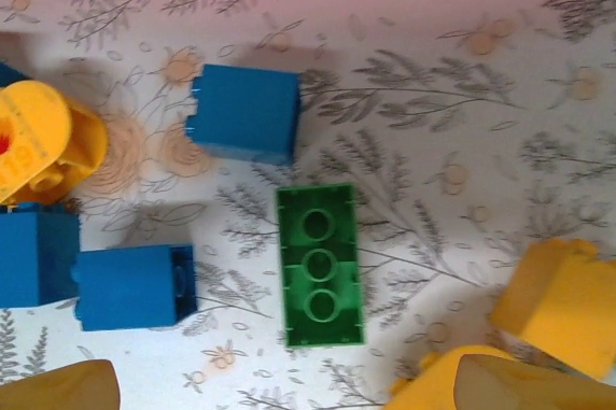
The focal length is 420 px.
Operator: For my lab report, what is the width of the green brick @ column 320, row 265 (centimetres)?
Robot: 3.0 centimetres.
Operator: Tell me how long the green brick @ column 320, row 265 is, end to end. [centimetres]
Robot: 6.3 centimetres.
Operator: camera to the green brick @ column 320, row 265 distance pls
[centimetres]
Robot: 16.9 centimetres.
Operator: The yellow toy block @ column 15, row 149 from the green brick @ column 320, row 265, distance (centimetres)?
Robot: 13.3 centimetres.
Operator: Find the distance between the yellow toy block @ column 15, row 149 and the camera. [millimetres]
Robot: 170 millimetres.
